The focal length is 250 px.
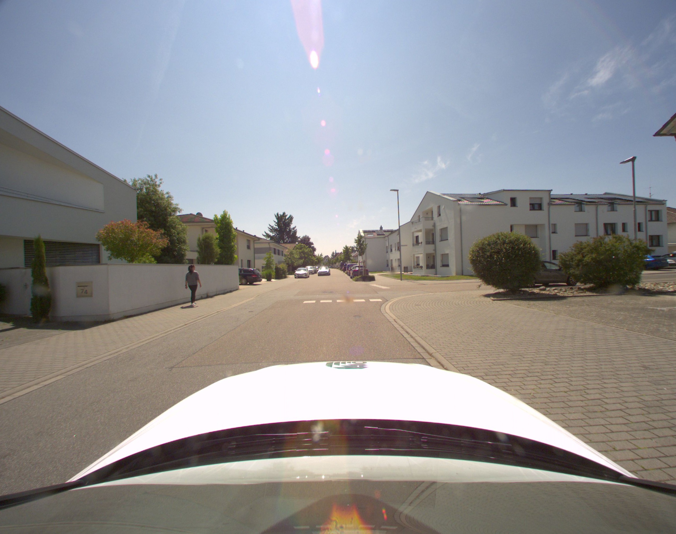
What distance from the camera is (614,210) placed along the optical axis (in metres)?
28.7

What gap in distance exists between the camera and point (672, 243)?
107 feet

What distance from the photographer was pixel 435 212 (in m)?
29.8

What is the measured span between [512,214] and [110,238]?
32178 millimetres

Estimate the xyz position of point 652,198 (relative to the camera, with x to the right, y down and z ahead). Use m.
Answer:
(36.90, -7.94, 30.12)

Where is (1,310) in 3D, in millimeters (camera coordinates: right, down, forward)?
(-11901, 1545, 8825)

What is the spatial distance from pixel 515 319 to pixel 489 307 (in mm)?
1745

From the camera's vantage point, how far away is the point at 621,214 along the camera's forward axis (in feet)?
93.3

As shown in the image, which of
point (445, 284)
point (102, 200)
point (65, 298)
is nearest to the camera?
point (65, 298)

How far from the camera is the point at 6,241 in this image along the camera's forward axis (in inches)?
370

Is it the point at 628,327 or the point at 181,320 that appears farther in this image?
the point at 181,320

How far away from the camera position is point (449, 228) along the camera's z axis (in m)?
26.9

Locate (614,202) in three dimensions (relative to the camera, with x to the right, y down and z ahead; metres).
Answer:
(30.79, -7.01, 28.67)

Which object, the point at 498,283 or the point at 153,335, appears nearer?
the point at 153,335

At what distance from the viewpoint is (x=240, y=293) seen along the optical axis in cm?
1533

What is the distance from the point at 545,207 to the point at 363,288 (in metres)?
25.0

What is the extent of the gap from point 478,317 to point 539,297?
14.8 ft

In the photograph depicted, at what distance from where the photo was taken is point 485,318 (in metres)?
6.55

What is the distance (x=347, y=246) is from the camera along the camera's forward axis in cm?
4953

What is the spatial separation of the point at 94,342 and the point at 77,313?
10.8 feet

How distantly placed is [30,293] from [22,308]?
560 millimetres

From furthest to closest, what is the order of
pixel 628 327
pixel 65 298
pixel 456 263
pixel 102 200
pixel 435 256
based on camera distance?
pixel 435 256 → pixel 456 263 → pixel 102 200 → pixel 65 298 → pixel 628 327

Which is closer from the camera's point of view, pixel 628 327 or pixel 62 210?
pixel 628 327
